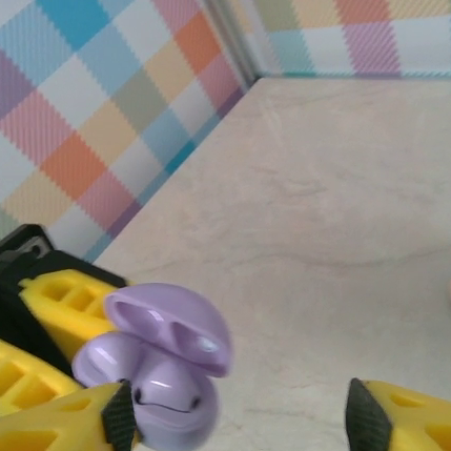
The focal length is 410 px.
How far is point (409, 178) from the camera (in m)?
0.518
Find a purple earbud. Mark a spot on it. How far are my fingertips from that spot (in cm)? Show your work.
Where the fingertips would meet: pixel (239, 403), depth: about 9.3 cm
Purple earbud: pixel (170, 345), depth: about 13.1 cm
Ahead = object depth - fingertip depth = 13.1 - 9.3 = 3.8 cm
Right of the fingertips: about -2.1 cm
Down from the fingertips: about -0.4 cm
Distance = sqrt(ahead^2 + right^2 + down^2) = sqrt(3.8^2 + (-2.1)^2 + (-0.4)^2) = 4.4 cm
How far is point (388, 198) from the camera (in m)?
0.514
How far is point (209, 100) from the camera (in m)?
0.874
